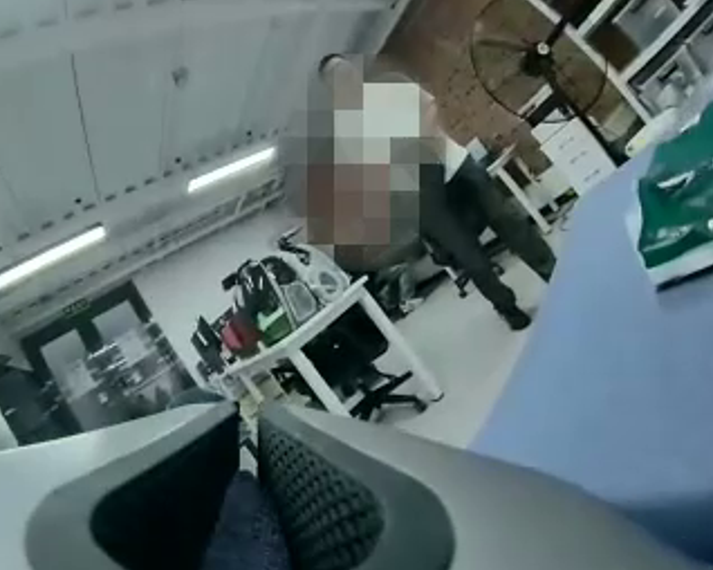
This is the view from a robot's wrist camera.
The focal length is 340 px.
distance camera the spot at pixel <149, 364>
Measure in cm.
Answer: 419.9cm.
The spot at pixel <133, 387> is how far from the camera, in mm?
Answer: 4043mm.
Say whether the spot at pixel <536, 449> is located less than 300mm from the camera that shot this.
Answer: Yes.
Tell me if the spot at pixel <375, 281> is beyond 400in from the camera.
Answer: No.
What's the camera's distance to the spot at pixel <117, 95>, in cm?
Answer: 189.4cm.
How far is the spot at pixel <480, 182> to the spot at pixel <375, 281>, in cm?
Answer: 273.9cm.
